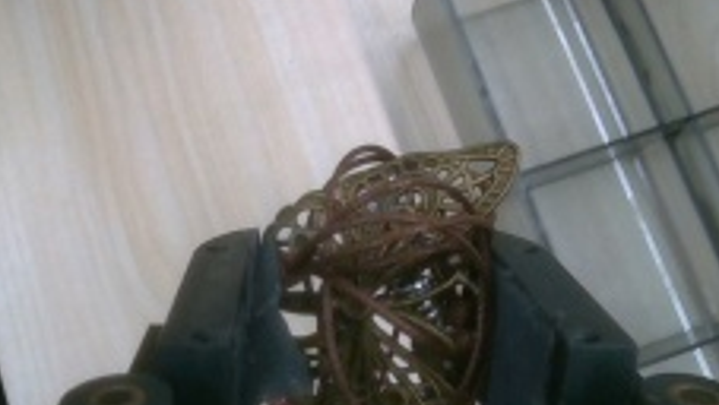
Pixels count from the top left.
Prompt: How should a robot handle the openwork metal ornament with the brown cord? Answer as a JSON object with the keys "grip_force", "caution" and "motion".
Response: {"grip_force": "gentle but secure", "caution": "avoid bending the openwork metal or snagging the loops of cord", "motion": "slow and smooth"}

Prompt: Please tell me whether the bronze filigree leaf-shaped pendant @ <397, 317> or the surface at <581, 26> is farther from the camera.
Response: surface at <581, 26>

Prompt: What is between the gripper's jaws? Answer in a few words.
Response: A bronze filigree ornament with brown cord

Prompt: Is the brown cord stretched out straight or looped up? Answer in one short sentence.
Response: The brown cord is looped up in a bundle.

